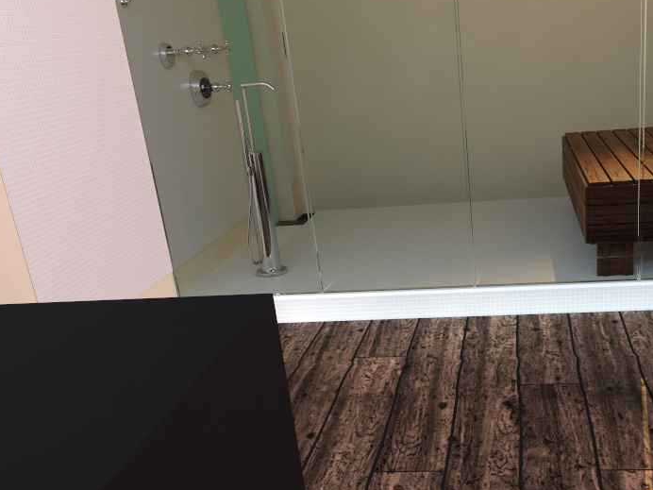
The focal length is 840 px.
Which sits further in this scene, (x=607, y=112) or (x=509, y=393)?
(x=607, y=112)

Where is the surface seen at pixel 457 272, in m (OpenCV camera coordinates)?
(0.56, 0.12, 3.57)

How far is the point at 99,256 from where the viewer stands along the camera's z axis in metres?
3.20

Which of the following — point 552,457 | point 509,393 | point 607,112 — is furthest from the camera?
point 607,112

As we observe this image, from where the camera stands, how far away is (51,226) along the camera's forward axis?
290cm

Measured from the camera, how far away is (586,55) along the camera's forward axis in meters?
3.23

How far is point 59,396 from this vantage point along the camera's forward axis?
1134 mm

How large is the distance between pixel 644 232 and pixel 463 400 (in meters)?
1.17

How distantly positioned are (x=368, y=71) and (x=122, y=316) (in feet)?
7.15

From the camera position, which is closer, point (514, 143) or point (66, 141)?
point (66, 141)

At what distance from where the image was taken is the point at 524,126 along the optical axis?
3.34 m

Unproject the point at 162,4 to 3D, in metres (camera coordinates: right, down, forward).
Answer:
(-0.65, -0.96, 3.51)

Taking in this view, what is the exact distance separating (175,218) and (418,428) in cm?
165

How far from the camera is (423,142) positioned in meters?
3.44

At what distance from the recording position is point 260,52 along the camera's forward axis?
3.48m

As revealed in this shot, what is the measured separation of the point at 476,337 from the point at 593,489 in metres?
1.23

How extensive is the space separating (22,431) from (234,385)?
1.10 ft

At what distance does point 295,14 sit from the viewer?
3.42 m

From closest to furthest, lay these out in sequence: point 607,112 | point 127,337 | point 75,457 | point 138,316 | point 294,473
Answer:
point 75,457, point 127,337, point 138,316, point 294,473, point 607,112

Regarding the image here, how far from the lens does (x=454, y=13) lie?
10.8 ft

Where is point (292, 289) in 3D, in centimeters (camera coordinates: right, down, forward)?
(-15, 20, 375)

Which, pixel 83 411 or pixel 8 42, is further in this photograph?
pixel 8 42

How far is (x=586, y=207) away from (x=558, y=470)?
1424 mm
